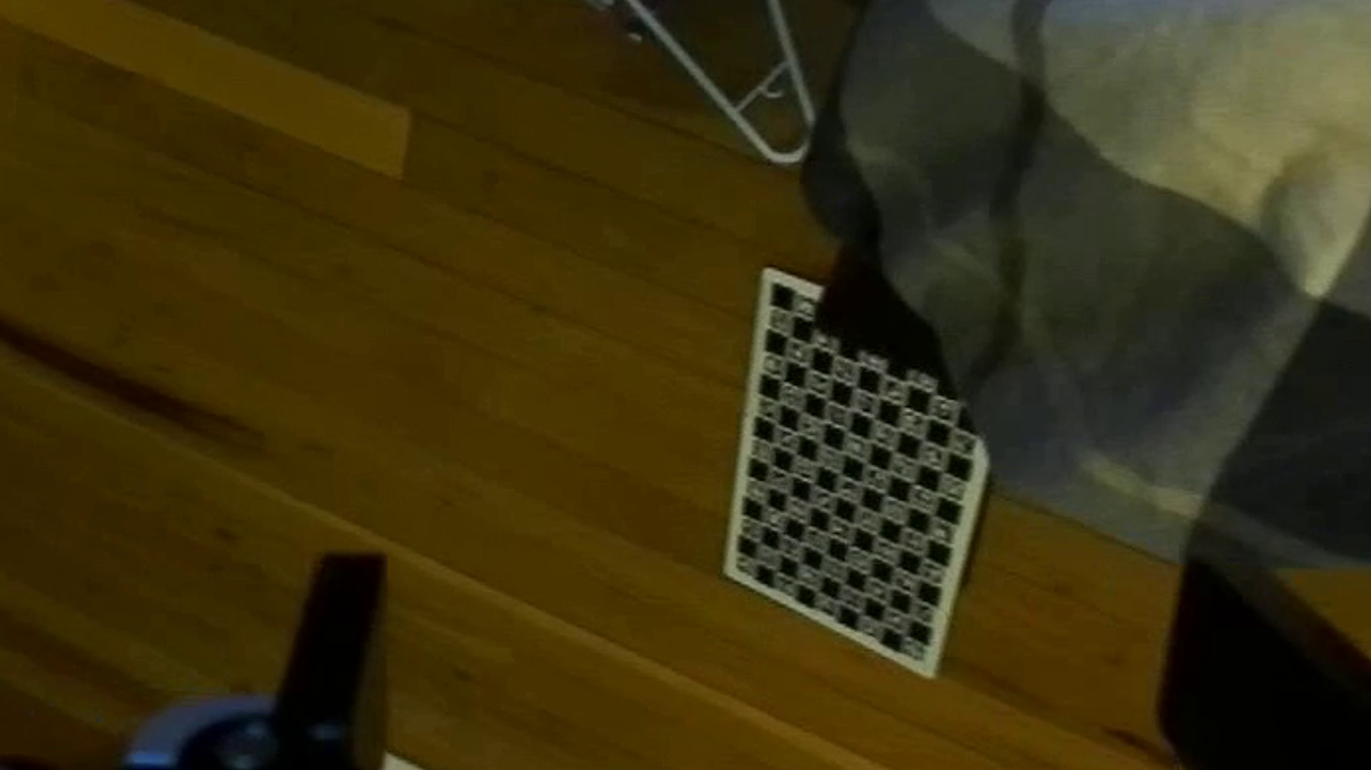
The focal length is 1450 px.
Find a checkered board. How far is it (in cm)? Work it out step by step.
Location: (855, 499)
Opposite edges: (740, 447), (977, 502)
Size in the image = sqrt((977 - 740)**2 + (502 - 447)**2) = 243 px
Real size ~ 19.4 cm
Distance from the camera = focal length * real size / size in the image = 1450 * 19.4 / 243 = 115.8 cm
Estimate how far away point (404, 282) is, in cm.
124.6
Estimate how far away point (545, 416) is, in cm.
126.3
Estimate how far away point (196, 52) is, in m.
1.203
